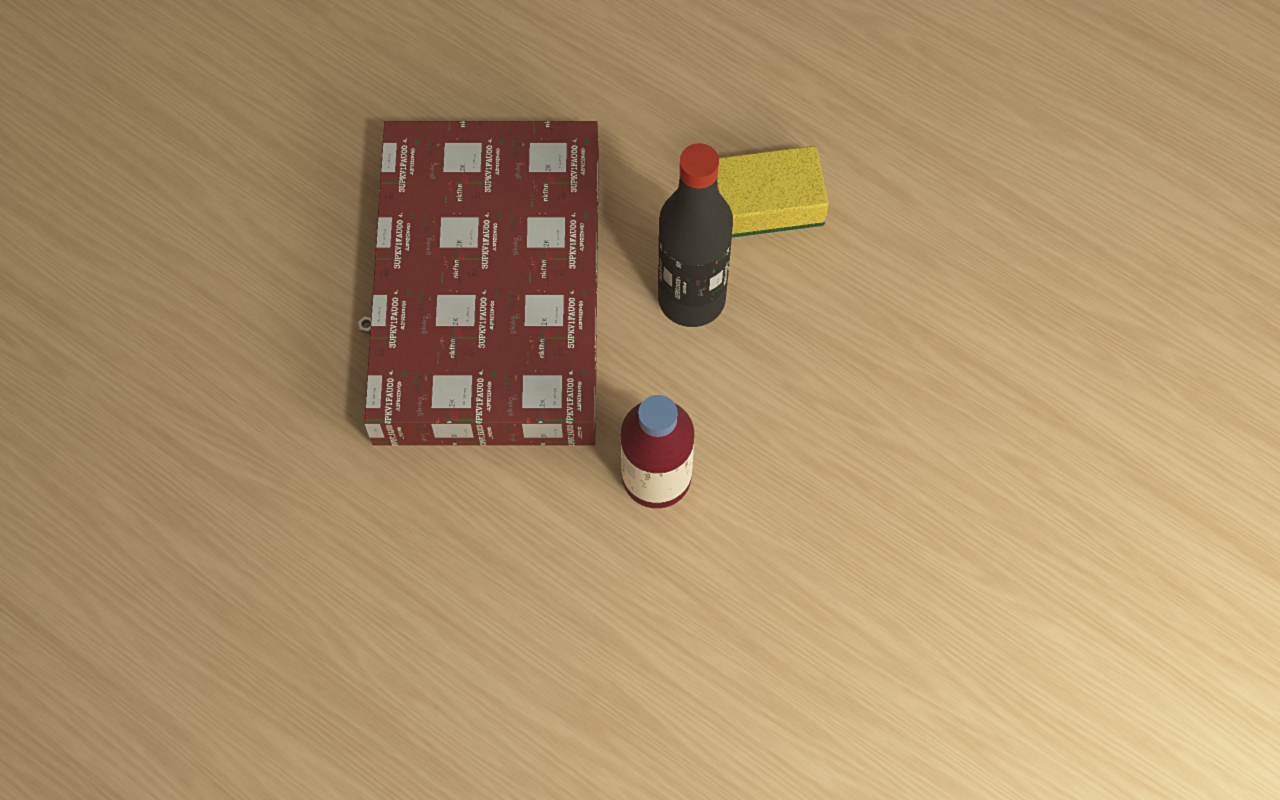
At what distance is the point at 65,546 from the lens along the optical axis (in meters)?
1.51

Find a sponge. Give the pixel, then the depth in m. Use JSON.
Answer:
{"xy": [774, 190], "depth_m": 1.603}

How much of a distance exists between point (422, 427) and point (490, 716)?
9.60 inches

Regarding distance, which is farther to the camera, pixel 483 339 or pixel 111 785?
pixel 483 339

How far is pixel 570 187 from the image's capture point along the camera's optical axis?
1.59 m

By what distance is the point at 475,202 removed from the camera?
1586 millimetres

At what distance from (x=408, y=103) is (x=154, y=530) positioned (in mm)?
457

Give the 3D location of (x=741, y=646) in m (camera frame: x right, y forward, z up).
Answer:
(0.082, 1.480, -0.199)

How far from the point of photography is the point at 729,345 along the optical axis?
158.7cm

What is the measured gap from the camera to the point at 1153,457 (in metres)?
1.54

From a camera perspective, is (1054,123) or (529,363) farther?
(1054,123)

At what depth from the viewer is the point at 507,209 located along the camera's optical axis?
1583 mm

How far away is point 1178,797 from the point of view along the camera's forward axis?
143.1 cm

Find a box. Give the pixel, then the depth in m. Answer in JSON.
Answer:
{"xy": [485, 284], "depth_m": 1.554}

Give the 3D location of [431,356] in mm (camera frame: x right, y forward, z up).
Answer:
(-174, 1527, 36)

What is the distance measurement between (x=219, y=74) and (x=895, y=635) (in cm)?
80.4

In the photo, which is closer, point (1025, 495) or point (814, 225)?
point (1025, 495)

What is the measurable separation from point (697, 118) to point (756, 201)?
12.6 centimetres

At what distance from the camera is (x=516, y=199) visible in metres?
1.59
